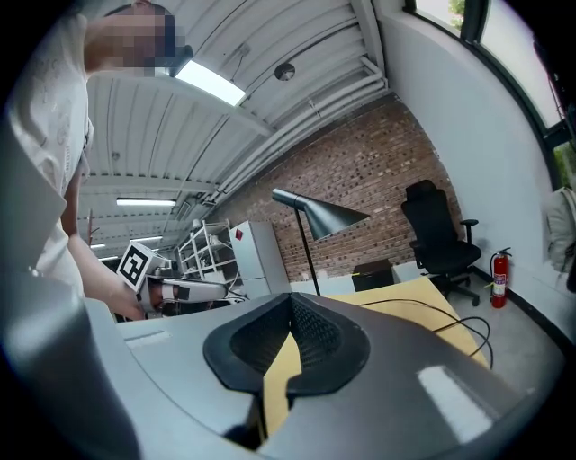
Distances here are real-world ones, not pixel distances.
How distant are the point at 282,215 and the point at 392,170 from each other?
176.2cm

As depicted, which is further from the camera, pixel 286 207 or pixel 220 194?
pixel 220 194

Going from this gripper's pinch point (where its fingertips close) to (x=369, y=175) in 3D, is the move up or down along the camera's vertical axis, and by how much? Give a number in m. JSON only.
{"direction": "up", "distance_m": 0.713}

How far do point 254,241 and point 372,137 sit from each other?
7.116ft

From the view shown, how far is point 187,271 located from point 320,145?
527.6 cm

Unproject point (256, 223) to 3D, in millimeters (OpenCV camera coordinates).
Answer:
(-516, -65, 2089)

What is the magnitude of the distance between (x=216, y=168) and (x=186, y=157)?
2.235 ft

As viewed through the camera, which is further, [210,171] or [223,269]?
[223,269]

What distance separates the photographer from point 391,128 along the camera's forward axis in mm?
1283

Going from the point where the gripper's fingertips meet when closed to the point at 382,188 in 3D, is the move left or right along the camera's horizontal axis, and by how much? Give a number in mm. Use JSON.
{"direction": "right", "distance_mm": 1144}

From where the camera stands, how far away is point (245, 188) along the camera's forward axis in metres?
2.818

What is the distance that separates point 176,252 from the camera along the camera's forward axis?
5.770 metres

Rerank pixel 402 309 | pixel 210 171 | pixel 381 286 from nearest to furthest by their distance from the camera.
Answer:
pixel 402 309, pixel 381 286, pixel 210 171

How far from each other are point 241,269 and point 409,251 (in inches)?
93.94

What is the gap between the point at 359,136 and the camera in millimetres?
1525

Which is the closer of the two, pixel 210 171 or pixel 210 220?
pixel 210 171

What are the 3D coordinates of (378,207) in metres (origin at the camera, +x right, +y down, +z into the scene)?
(1.098, -0.253, 1.511)

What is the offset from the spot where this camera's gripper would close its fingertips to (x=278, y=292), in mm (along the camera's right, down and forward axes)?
(-171, 960, 1885)

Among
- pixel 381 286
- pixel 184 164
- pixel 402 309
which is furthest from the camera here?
pixel 184 164

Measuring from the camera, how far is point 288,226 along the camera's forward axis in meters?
2.269

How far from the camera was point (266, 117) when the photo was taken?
1727 millimetres

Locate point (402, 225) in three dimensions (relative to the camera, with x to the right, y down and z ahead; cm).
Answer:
(135.6, -2.8, 136.5)

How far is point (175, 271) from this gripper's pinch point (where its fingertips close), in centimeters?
25.3

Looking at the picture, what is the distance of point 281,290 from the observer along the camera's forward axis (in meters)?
2.060

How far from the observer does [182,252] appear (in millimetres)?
4528

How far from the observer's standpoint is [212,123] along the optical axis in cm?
149.6

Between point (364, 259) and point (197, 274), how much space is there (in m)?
5.059
